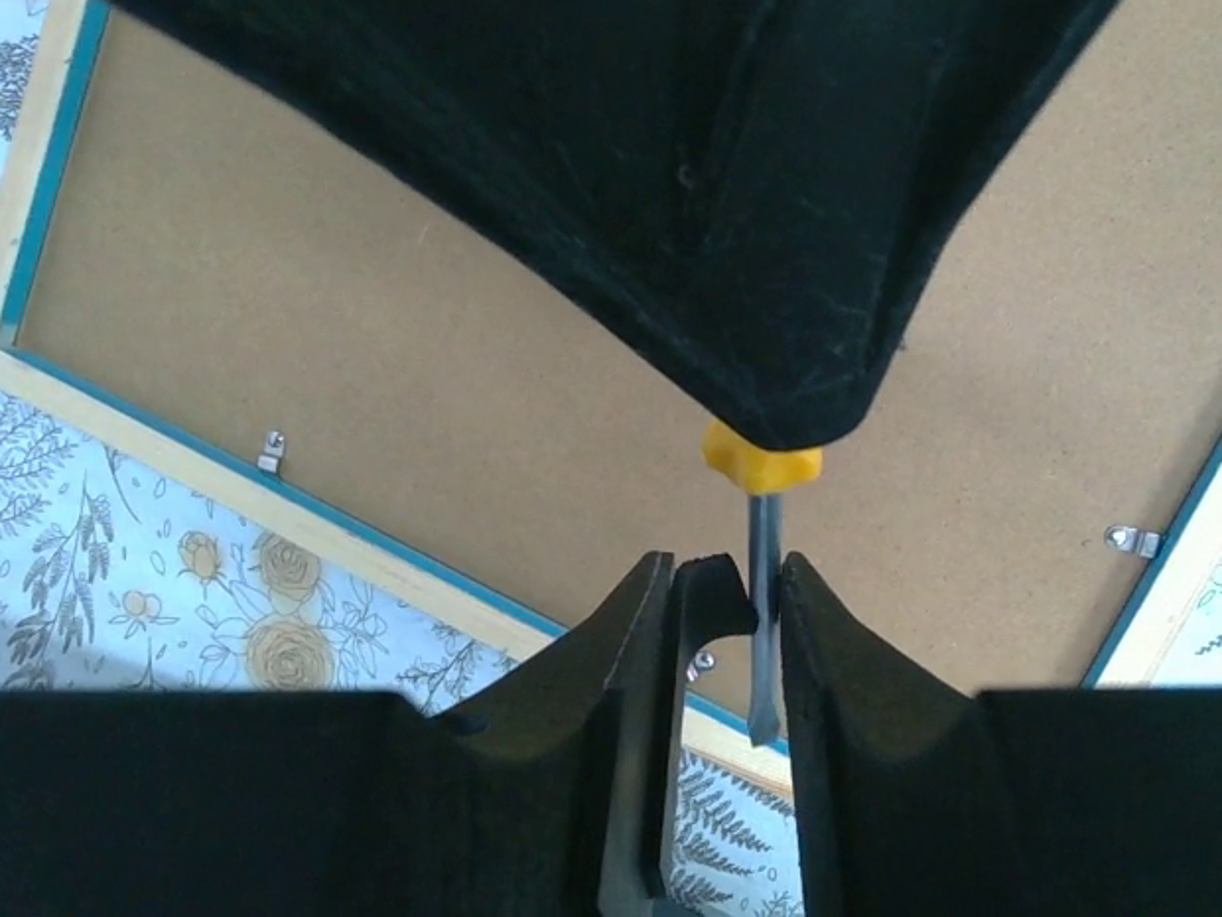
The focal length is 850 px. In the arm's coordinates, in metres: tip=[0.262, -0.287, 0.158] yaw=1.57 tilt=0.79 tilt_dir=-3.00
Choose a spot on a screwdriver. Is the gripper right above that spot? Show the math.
Screwdriver: pixel (761, 622)
Spot straight below the gripper: (728, 559)
Gap right in the image ~ 0.007 m
Gap up in the image ~ -0.009 m
Image right, in the arm's axes = (cos(yaw), sin(yaw)) = (cos(1.57), sin(1.57)) = (0.001, 1.000)
Image up, in the arm's axes = (-sin(yaw), cos(yaw)) = (-1.000, 0.001)
Move = gap right * image right + gap up * image up = 0.007 * (0.001, 1.000) + (-0.009) * (-1.000, 0.001) = (0.009, 0.007) m
New position = tip + move = (0.262, -0.287) + (0.009, 0.007) = (0.271, -0.280) m
Length of the move = sqrt(0.009**2 + 0.007**2) = 0.011 m
Lined up (within 0.02 m)? 0.011 < 0.02, so yes
